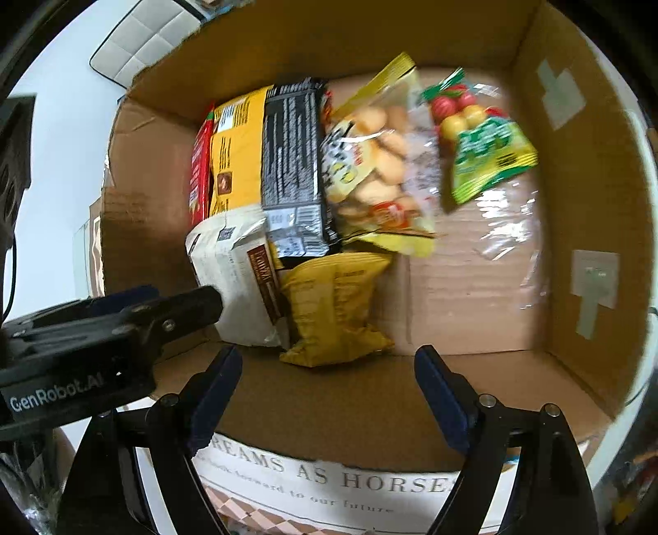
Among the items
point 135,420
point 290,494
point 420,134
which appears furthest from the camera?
point 290,494

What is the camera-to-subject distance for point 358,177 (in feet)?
0.403

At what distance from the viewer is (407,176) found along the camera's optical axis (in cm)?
12.2

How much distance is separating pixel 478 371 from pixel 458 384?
7.4cm

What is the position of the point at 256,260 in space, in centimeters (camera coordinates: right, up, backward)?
(-4.5, 1.2, -15.8)

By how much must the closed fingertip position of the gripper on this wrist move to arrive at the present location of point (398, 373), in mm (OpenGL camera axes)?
(45, -24, -23)

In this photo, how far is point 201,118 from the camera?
201 mm

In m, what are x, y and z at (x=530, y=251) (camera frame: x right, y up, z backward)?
(0.143, 0.020, -0.136)

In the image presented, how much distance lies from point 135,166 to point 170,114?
6.8cm

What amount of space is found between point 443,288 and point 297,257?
0.103 metres

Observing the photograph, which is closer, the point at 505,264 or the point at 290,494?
the point at 505,264

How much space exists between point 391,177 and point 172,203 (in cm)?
19.7

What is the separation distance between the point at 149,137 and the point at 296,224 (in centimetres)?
17.3

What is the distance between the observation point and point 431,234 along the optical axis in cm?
10.9

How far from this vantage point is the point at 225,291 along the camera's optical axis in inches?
6.23

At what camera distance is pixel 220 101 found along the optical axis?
0.180m

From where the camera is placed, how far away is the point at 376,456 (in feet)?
0.280

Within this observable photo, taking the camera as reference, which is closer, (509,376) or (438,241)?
(509,376)

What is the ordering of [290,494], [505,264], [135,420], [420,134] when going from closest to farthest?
1. [135,420]
2. [420,134]
3. [505,264]
4. [290,494]

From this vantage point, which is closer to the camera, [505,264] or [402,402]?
[402,402]

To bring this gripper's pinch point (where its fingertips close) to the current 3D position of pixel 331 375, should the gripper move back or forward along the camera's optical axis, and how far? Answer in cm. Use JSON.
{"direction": "forward", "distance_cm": 3.0}

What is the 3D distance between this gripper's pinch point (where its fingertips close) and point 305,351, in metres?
0.036

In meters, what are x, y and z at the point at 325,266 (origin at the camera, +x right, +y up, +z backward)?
(-0.001, 0.008, -0.154)

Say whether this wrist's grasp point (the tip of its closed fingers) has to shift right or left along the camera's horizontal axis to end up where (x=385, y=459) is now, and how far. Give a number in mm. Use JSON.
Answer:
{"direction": "right", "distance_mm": 23}

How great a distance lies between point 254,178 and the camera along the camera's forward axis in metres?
0.154

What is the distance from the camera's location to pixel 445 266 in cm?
15.8

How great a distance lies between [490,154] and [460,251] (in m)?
0.068
